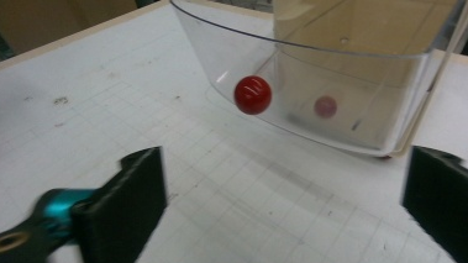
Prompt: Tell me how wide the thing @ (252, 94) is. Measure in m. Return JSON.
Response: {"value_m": 0.016}

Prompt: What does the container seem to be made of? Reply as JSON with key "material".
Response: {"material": "clear plastic"}

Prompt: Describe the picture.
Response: A gripper's dark fingers are over a white surface with faint grid lines, facing a clear plastic container and a shiny red ball.

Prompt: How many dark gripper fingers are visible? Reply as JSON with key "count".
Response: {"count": 2}

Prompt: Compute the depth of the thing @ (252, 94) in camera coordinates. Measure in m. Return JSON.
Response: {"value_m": 0.117}

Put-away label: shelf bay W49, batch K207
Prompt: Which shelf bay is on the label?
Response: Bay W49

